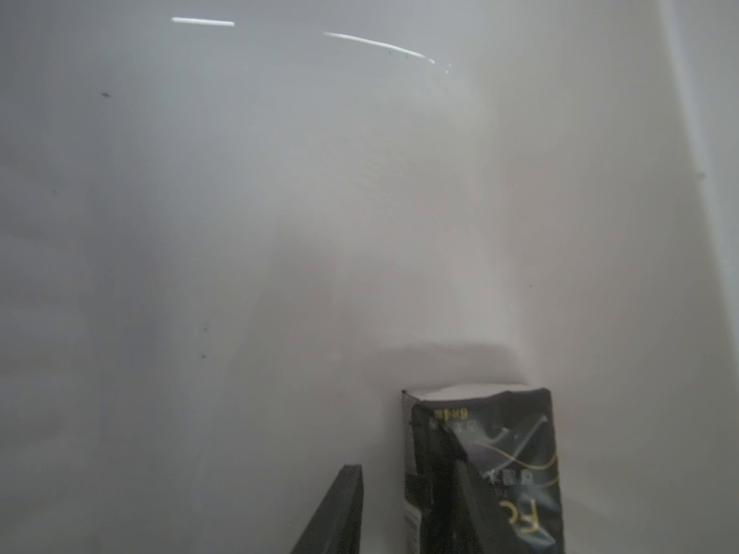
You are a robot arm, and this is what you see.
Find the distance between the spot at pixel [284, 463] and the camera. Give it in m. 0.097
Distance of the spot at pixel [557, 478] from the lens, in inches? 3.5
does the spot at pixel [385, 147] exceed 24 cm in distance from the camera No
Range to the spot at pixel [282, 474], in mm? 96
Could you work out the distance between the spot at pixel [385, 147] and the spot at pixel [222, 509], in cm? 12.4
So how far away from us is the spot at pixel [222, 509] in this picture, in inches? 3.6
